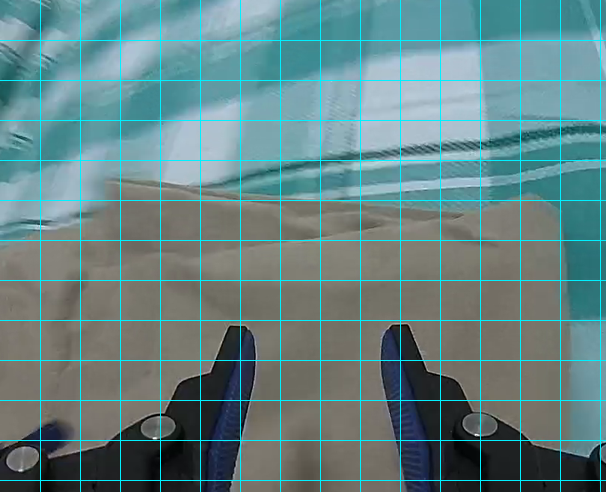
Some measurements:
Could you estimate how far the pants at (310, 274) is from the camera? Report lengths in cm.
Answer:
21.3
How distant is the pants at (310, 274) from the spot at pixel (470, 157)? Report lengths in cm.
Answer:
9.8
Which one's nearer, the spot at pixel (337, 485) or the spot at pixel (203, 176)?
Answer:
spot at pixel (337, 485)
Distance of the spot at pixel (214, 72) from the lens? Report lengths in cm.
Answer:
36.7
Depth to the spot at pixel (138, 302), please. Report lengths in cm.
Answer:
27.1
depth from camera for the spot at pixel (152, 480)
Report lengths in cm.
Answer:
6.6
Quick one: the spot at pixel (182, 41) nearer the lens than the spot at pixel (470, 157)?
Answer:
No.
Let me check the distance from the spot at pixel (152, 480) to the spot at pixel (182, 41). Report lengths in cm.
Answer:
44.6
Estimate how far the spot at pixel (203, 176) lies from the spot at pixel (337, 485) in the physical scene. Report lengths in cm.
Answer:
22.2
